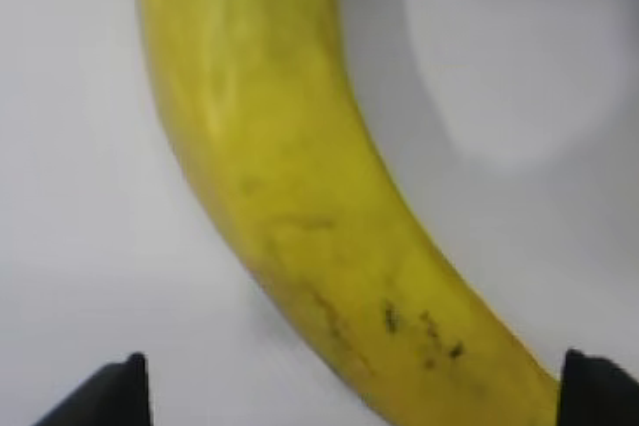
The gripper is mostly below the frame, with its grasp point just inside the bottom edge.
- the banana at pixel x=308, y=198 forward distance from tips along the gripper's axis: 1.7 in
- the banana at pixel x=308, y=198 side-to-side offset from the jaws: 0.3 in left
